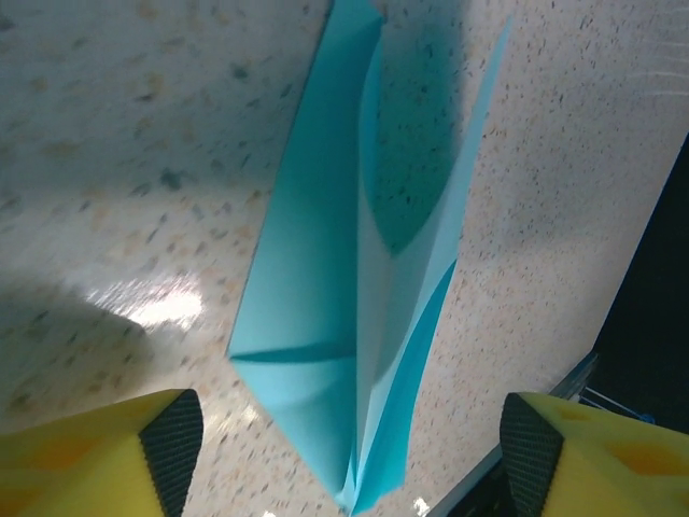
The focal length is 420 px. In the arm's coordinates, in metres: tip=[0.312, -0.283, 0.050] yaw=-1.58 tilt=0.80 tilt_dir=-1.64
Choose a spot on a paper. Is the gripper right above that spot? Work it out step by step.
Paper: pixel (338, 315)
Where the gripper would land: (253, 334)
Offset right in the image ≈ 0.030 m
Offset up in the image ≈ -0.009 m (as if seen from straight overhead; perspective puts the point's pixel above the landing spot)
Image right, in the arm's axes = (cos(yaw), sin(yaw)) = (cos(-1.58), sin(-1.58)) = (-0.009, -1.000)
Image up, in the arm's axes = (-sin(yaw), cos(yaw)) = (1.000, -0.009)
Move = offset right · image right + offset up · image up = 0.030 · (-0.009, -1.000) + (-0.009) · (1.000, -0.009) = (-0.009, -0.030) m
New position = tip + move = (0.312, -0.283) + (-0.009, -0.030) = (0.303, -0.313) m
Distance to move = √((-0.009)² + (-0.030)²) = 0.031 m
Lined up (within 0.02 m)? 0.031 ≥ 0.02, so no
